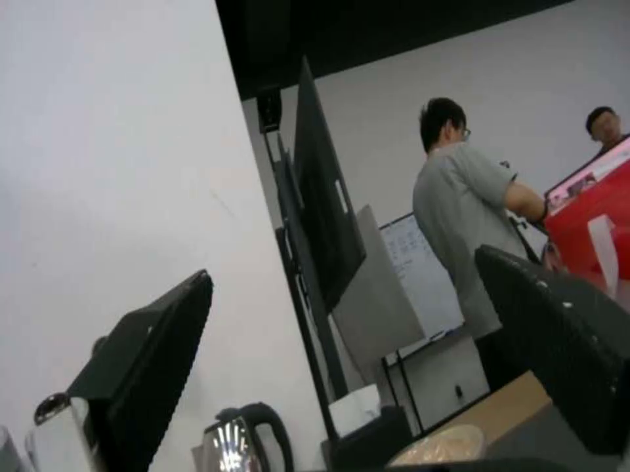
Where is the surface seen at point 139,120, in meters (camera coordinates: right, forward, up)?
(-0.545, 0.962, 0.268)

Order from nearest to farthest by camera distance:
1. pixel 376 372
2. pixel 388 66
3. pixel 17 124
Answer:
pixel 17 124 → pixel 376 372 → pixel 388 66

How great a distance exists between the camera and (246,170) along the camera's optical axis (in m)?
0.97

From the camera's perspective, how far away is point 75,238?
85.7cm

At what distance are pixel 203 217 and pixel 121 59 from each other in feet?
1.60

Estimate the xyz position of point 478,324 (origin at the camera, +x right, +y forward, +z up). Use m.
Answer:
(0.680, 1.372, -0.276)

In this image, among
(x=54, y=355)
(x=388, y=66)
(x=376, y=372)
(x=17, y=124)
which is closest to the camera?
(x=54, y=355)

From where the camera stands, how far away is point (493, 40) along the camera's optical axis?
3.61m

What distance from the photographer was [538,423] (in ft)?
2.03

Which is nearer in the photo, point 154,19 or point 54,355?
point 54,355

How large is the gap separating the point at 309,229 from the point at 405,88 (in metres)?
2.62

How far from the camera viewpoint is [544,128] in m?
3.43

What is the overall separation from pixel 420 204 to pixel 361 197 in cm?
145.8

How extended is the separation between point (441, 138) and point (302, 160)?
2.725ft

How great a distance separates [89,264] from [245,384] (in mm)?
483

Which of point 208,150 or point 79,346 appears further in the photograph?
point 208,150

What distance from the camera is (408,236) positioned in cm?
291.1

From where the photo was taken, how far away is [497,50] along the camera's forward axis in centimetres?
358.8

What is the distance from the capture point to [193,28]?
1.06 metres

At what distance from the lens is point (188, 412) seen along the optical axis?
0.79 metres

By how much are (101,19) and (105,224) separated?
0.54m

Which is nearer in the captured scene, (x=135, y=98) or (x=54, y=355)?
(x=54, y=355)

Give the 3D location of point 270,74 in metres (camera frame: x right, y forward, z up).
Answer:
(-0.491, 3.220, 1.242)
